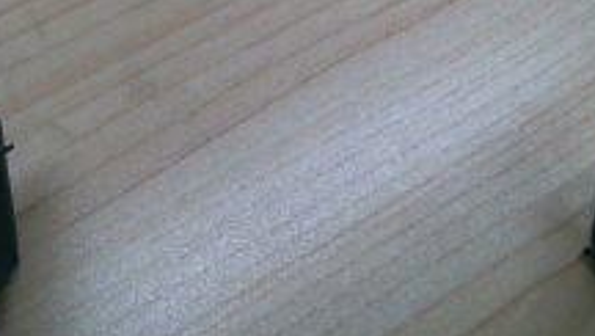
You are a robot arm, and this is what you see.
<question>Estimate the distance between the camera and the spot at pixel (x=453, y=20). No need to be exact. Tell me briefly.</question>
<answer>0.12 m.</answer>
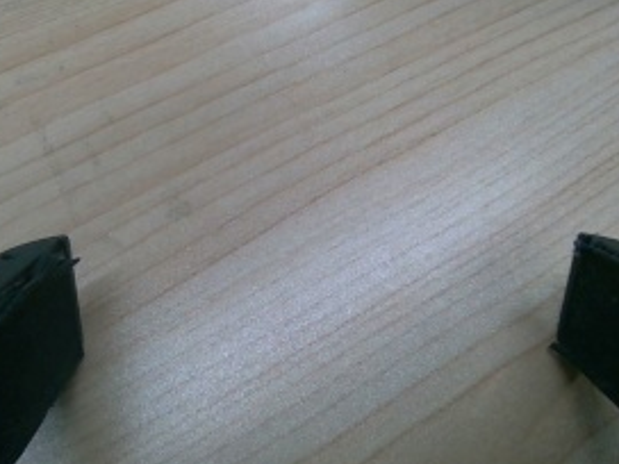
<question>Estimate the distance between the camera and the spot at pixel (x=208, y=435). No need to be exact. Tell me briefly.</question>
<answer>0.09 m.</answer>
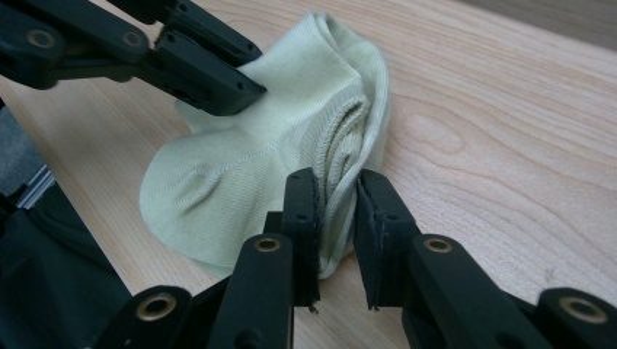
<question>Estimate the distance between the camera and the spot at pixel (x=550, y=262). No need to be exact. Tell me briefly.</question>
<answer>0.10 m.</answer>
